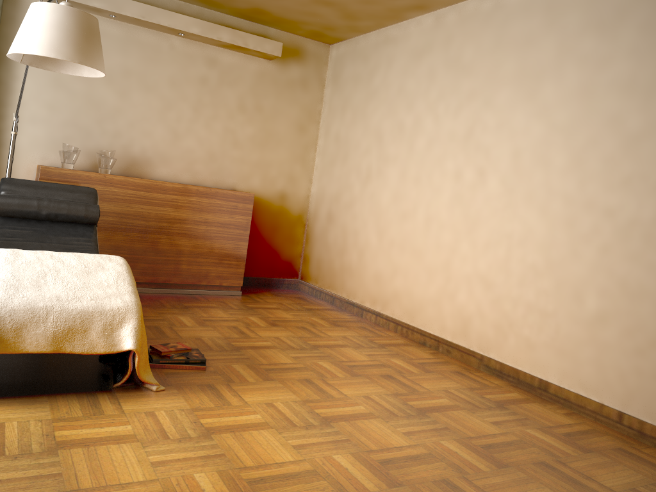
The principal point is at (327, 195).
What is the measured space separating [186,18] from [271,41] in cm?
79

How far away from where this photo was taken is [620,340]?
2797mm

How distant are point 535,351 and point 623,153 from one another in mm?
1191

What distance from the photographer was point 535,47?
3.46m

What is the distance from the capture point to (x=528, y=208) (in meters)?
3.37

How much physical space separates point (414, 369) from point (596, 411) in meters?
0.98

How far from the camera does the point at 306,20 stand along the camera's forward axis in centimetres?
499

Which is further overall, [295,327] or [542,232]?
[295,327]

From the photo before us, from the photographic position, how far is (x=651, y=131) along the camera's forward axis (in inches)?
110

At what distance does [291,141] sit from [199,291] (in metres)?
1.72

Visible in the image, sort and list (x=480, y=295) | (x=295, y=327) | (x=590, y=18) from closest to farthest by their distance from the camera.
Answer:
(x=590, y=18), (x=480, y=295), (x=295, y=327)

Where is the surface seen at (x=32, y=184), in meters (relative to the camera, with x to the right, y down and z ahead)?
(-1.86, -0.06, 3.57)

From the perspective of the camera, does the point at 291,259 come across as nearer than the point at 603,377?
No

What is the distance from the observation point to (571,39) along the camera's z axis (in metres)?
3.25

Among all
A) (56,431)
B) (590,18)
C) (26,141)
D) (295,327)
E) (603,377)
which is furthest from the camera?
(26,141)

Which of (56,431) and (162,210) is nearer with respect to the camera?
(56,431)

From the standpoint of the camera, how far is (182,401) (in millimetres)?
2398

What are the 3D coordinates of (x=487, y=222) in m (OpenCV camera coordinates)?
(1.02, 0.18, 3.63)

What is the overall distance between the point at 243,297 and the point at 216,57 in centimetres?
216

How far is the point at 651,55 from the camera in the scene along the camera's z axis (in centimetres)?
283

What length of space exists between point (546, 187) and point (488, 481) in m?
1.78

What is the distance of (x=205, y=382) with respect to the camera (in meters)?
2.66

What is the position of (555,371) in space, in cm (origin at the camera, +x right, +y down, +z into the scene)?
(124, 96, 309)
